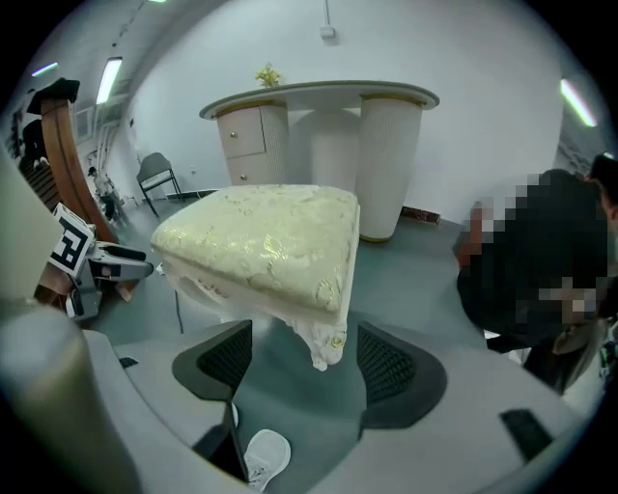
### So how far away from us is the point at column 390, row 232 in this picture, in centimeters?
79.2 cm

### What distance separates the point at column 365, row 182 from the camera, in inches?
25.9 in

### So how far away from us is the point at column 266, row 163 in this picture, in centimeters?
66.2 cm

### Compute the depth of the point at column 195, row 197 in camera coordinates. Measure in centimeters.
169.5 cm

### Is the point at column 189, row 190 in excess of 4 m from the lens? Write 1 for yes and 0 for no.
0

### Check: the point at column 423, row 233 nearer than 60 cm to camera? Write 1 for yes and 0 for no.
0

